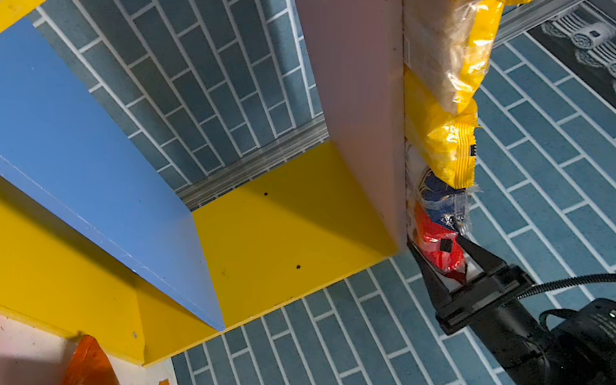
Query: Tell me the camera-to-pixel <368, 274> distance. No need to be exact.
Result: Approx. 78 centimetres.
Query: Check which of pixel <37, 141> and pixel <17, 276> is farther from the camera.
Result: Pixel <17, 276>.
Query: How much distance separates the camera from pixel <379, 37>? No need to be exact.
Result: Approx. 31 centimetres.
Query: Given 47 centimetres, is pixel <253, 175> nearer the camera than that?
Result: Nope.
